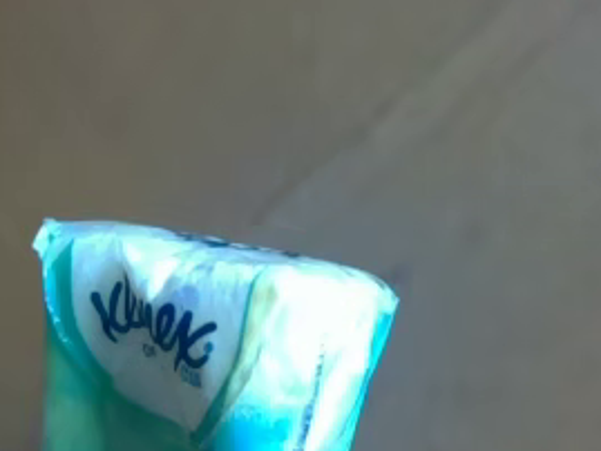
What distance separates the spot at 481,110 from the camera, in cm? Digits only. 22.0
What is the distance between the spot at 128,277 and the spot at 481,110, measured point to point, in cm? Digits only. 15.0
Quick one: depth of the spot at 423,72, in cm? Digits only. 22.4
